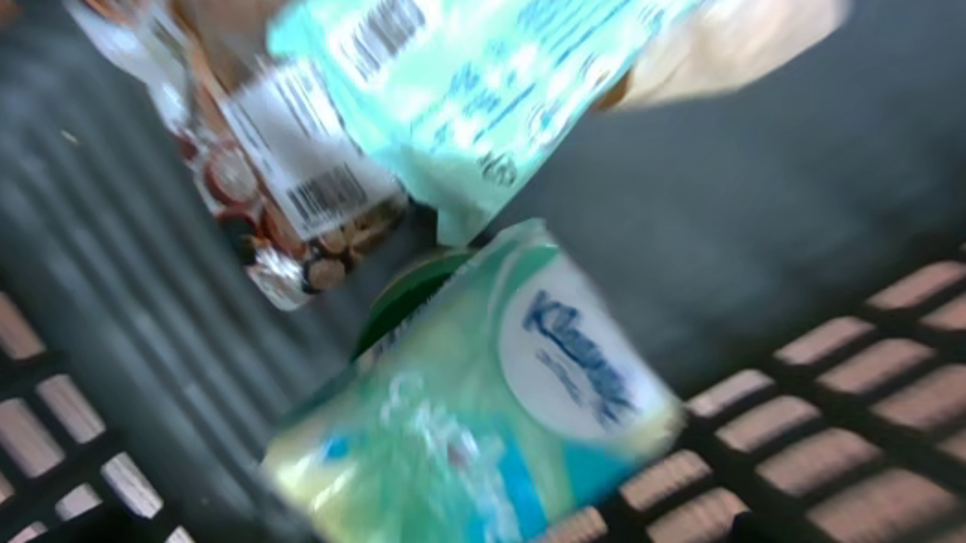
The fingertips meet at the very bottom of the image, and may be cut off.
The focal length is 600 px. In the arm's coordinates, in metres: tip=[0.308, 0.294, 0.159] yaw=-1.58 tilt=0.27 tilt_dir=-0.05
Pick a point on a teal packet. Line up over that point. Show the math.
Teal packet: at (495, 415)
Spot straight below the gripper: (424, 476)
Gap right in the image: about 0.014 m
Gap up in the image: about 0.013 m
Image right, in the arm's axes = (cos(yaw), sin(yaw)) = (cos(-1.58), sin(-1.58)) = (-0.009, -1.000)
Image up, in the arm's axes = (-sin(yaw), cos(yaw)) = (1.000, -0.009)
Move = gap right * image right + gap up * image up = 0.014 * (-0.009, -1.000) + 0.013 * (1.000, -0.009) = (0.013, -0.014) m
Goal = tip + move = (0.308, 0.294) + (0.013, -0.014) = (0.321, 0.280) m
Distance to move = sqrt(0.013^2 + (-0.014)^2) = 0.019 m
Lined up before moving (within 0.02 m)? 0.019 < 0.02, so yes
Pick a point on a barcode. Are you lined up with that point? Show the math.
Barcode: at (332, 194)
Spot straight below the gripper: (424, 476)
Gap right in the image: about -0.030 m
Gap up in the image: about 0.058 m
Image right, in the arm's axes = (cos(yaw), sin(yaw)) = (cos(-1.58), sin(-1.58)) = (-0.009, -1.000)
Image up, in the arm's axes = (-sin(yaw), cos(yaw)) = (1.000, -0.009)
Move = gap right * image right + gap up * image up = -0.030 * (-0.009, -1.000) + 0.058 * (1.000, -0.009) = (0.058, 0.029) m
Goal = tip + move = (0.308, 0.294) + (0.058, 0.029) = (0.366, 0.323) m
Distance to move = sqrt(0.058^2 + 0.029^2) = 0.065 m
Lined up (within 0.02 m)? 0.065 >= 0.02, so no
